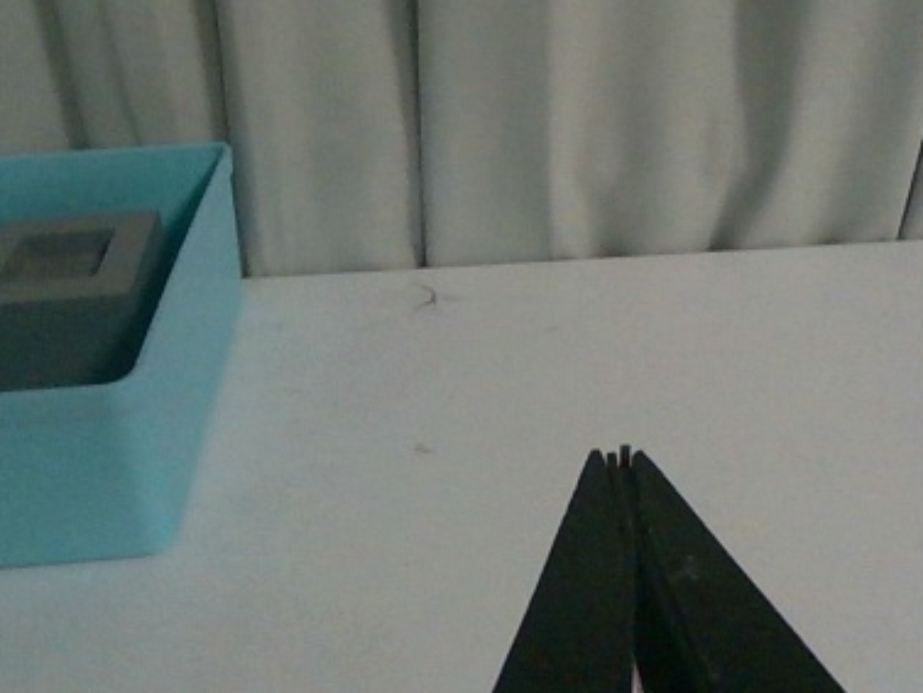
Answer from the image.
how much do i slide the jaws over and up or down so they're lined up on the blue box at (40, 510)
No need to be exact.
left by 207mm, then down by 235mm
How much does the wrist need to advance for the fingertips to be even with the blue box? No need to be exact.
229mm
